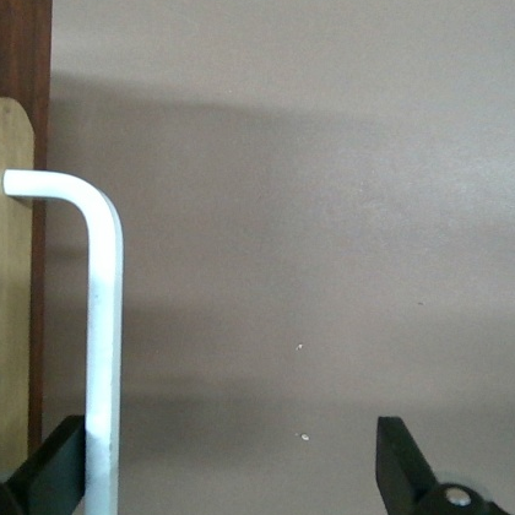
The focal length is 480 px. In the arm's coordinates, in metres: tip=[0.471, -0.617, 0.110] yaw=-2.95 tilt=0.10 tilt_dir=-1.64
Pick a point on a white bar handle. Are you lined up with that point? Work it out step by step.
White bar handle: pixel (21, 183)
Where the gripper would land: (244, 368)
Error right in the image ≈ -0.061 m
Error up in the image ≈ 0.086 m
Image right, in the arm's axes = (cos(yaw), sin(yaw)) = (cos(-2.95), sin(-2.95)) = (-0.982, -0.190)
Image up, in the arm's axes = (-sin(yaw), cos(yaw)) = (0.190, -0.982)
Move = error right · image right + error up · image up = -0.061 · (-0.982, -0.190) + 0.086 · (0.190, -0.982) = (0.076, -0.073) m
Goal = tip + move = (0.471, -0.617) + (0.076, -0.073) = (0.547, -0.690) m
Distance to move = √(0.076² + (-0.073)²) = 0.105 m
Lined up (within 0.02 m)? 0.105 ≥ 0.02, so no
